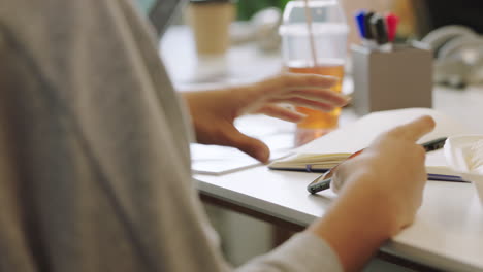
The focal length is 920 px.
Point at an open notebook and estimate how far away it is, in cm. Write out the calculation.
Position in the image: (364, 137)
Edge pixels: (269, 166), (468, 129)
Apparent size = sqrt((468 - 269)^2 + (166 - 129)^2) = 202 px
Physical size ≈ 23.0 cm
Distance from the camera = focal length * physical size / apparent size = 920 * 23.0 / 202 = 104.8 cm
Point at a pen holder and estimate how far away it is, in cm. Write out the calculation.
Position in the image: (391, 78)
Edge pixels: (354, 81), (431, 75)
Apparent size = sqrt((431 - 354)^2 + (81 - 75)^2) = 77 px
Physical size ≈ 10.5 cm
Distance from the camera = focal length * physical size / apparent size = 920 * 10.5 / 77 = 125.5 cm
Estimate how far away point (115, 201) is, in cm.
69.2
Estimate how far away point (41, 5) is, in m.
0.692
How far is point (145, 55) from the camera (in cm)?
73.0
